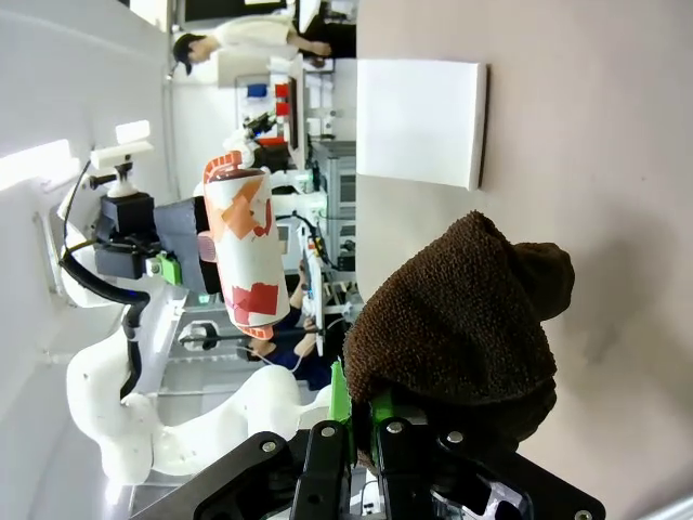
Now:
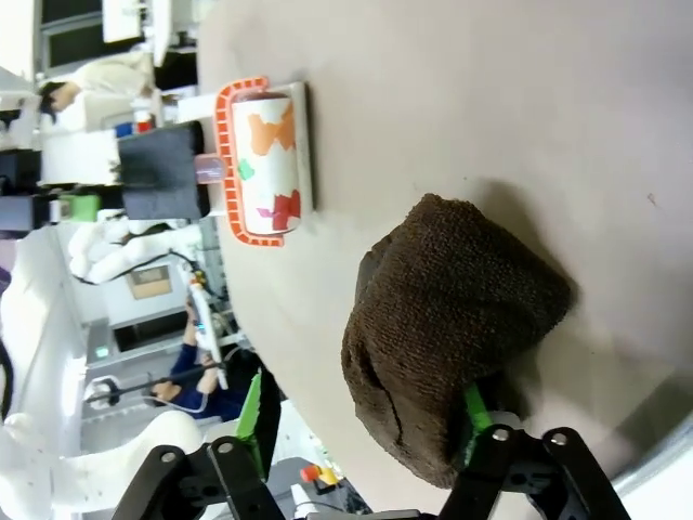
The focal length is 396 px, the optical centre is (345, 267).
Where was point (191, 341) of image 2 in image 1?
[297, 304]
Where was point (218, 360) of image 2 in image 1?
[320, 326]
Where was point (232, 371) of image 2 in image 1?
[330, 340]
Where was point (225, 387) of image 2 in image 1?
[321, 354]
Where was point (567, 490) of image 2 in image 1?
on the gripper
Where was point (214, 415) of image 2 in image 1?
[304, 379]
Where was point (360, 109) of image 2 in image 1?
[544, 97]
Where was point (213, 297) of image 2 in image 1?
[327, 265]
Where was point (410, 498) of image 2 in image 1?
hidden
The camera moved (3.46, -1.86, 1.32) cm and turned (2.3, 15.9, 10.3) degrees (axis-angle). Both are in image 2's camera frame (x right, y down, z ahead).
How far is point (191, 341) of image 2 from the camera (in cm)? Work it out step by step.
Same point in image 1: (297, 304)
Lens distortion: too large to triangulate
Depth ≈ 264.5 cm
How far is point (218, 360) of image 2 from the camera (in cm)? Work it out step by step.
Same point in image 1: (320, 326)
Lens distortion: too large to triangulate
Depth ≈ 223.1 cm
